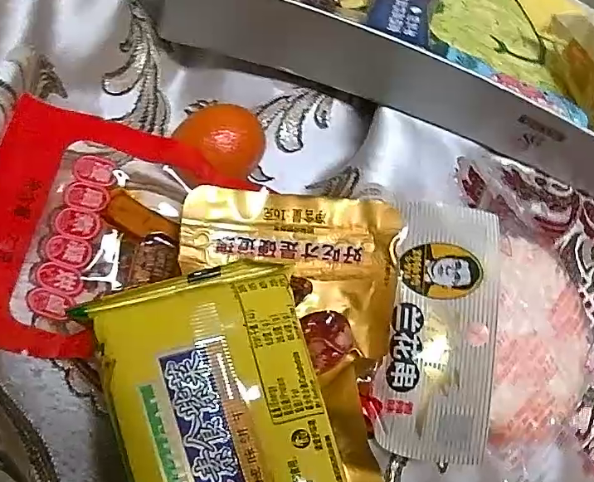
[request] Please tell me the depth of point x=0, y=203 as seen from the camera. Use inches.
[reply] Around 6.6in.
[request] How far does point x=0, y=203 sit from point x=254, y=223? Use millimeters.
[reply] Around 75mm.
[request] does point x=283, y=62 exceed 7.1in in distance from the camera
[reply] Yes.
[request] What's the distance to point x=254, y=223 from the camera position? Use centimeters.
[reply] Around 17.8cm.
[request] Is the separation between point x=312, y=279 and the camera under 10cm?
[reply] No.
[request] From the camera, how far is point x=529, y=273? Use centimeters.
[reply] Around 21.6cm.
